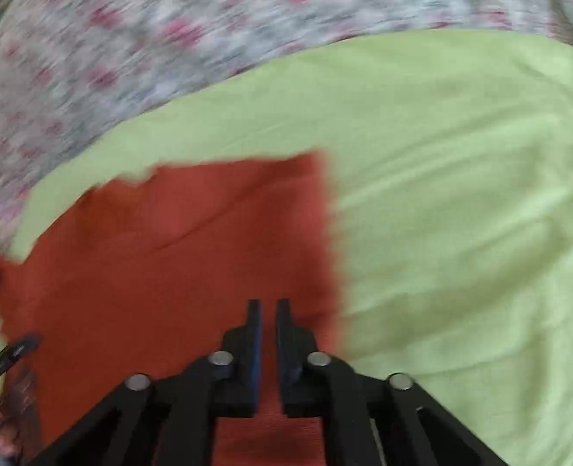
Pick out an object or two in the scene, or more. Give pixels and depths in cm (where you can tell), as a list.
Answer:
- green sheet [463, 212]: 15.9 cm
- sweater [182, 265]

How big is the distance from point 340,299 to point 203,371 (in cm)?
11.0

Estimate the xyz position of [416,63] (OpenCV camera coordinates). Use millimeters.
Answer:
(157, -198, 241)

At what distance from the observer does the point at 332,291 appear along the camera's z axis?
0.163 m

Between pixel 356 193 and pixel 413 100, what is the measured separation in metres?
0.129

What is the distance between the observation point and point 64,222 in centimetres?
29.1

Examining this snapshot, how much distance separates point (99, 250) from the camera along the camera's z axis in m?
0.249

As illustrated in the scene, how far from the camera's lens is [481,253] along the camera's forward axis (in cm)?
14.0

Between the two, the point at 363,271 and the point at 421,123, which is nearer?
the point at 363,271

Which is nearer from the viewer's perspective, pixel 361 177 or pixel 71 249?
pixel 361 177

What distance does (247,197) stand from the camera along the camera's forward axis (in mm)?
211

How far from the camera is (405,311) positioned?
142mm

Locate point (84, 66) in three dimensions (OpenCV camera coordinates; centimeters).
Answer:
(-30.1, -26.1, 26.0)

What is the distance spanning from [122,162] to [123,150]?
0.025m

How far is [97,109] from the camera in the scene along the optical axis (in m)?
0.332

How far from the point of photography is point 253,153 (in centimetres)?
26.0

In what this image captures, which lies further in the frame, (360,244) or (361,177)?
(361,177)

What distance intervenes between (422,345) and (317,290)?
72 millimetres
